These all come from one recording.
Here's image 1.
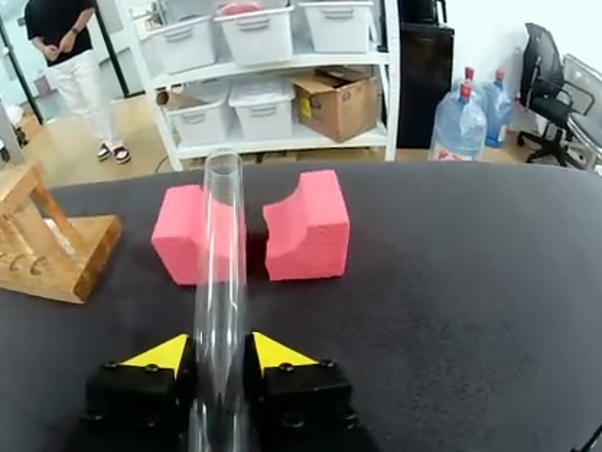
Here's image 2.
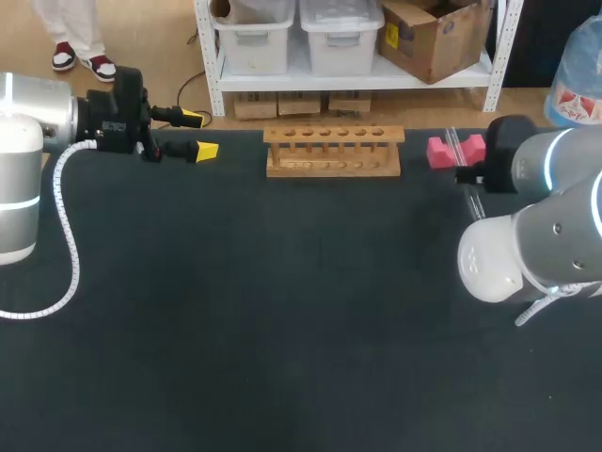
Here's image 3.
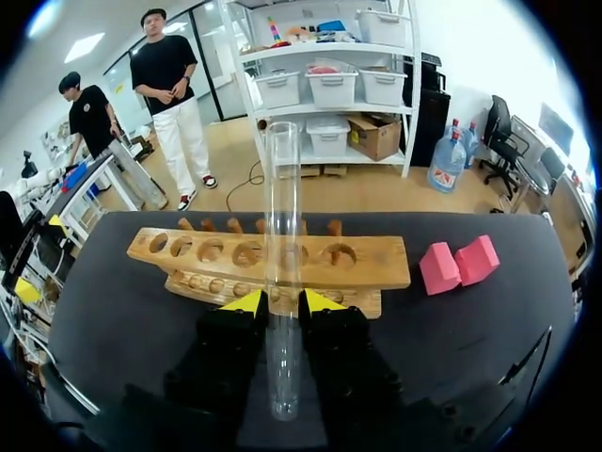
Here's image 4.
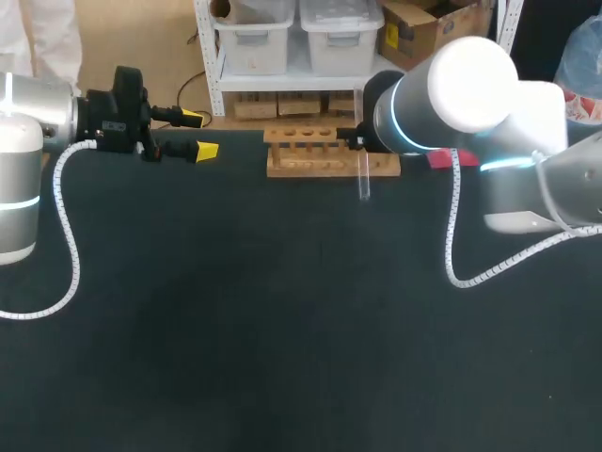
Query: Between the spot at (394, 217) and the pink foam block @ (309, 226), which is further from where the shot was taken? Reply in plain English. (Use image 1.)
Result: Measured from the camera, the farther of the pink foam block @ (309, 226) and the spot at (394, 217) is the spot at (394, 217).
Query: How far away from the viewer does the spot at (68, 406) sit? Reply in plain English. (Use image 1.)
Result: The camera's distance to the spot at (68, 406) comes out to 10 centimetres.
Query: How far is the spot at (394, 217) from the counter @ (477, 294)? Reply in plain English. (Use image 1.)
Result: The Euclidean distance from the spot at (394, 217) to the counter @ (477, 294) measures 7 centimetres.
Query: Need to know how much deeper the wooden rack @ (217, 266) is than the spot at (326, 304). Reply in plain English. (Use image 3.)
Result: Seen from the camera, the wooden rack @ (217, 266) lies further off than the spot at (326, 304) by about 4 centimetres.
